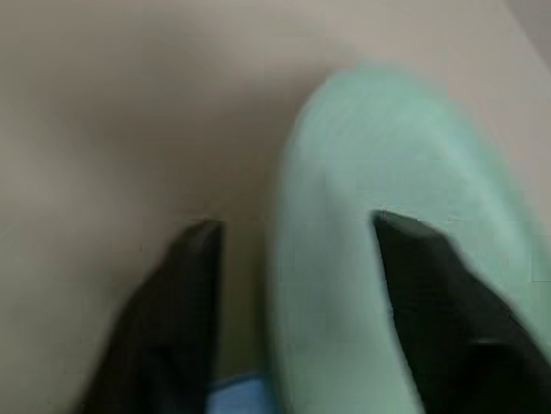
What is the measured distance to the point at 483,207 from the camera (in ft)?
0.701

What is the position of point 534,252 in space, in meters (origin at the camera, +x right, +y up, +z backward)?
(0.153, -0.027, -0.227)

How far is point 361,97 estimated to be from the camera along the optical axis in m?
0.165

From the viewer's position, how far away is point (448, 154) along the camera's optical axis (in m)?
0.205

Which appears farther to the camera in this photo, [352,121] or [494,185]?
[494,185]

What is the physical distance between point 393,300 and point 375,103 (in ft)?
0.349

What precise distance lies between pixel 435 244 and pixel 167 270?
5.3 cm

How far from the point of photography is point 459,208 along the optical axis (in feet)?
0.650

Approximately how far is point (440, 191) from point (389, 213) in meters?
0.106

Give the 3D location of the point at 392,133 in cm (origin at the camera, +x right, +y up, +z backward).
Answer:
(5.2, 3.3, -17.1)

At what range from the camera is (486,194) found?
22.3 cm

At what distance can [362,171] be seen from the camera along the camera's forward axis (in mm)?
145

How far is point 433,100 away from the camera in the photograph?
22.2 cm

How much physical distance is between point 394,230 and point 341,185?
44 mm

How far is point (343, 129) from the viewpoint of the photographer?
0.144m

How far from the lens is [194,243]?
0.253 ft

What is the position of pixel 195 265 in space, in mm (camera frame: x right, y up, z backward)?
(-15, -11, -72)

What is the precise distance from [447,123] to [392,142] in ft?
0.216

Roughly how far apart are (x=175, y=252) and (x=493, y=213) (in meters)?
0.207
